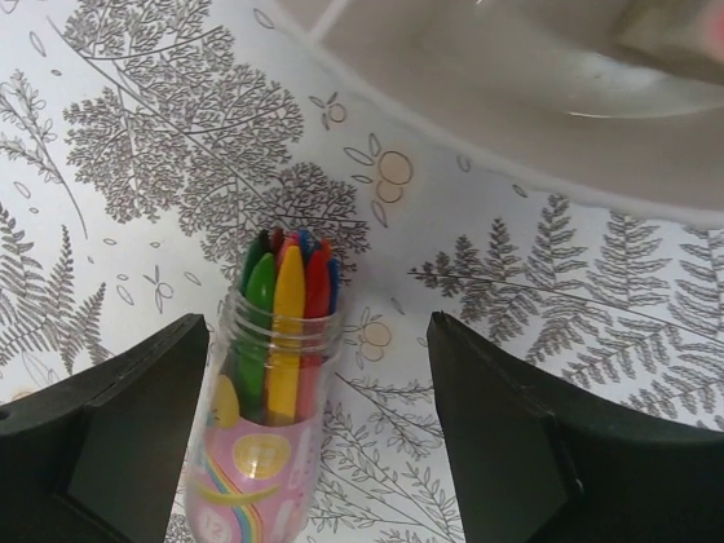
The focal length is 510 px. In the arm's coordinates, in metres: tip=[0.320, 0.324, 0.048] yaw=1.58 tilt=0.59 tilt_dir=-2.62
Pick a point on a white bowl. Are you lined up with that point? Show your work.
White bowl: at (477, 42)
Going straight down, the gripper lands at: (316, 325)
Gap right in the picture ≈ 0.036 m
Gap up in the picture ≈ 0.078 m
Picture right, in the arm's axes = (cos(yaw), sin(yaw)) = (cos(1.58), sin(1.58)) = (-0.009, 1.000)
Picture up, in the arm's axes = (-sin(yaw), cos(yaw)) = (-1.000, -0.009)
Move = gap right × picture right + gap up × picture up = 0.036 × (-0.009, 1.000) + 0.078 × (-1.000, -0.009) = (-0.078, 0.035) m
Target = tip + move = (0.320, 0.324) + (-0.078, 0.035) = (0.242, 0.359) m
Length of the move = √((-0.078)² + 0.035²) = 0.085 m
Lined up (within 0.02 m)? 0.085 ≥ 0.02, so no
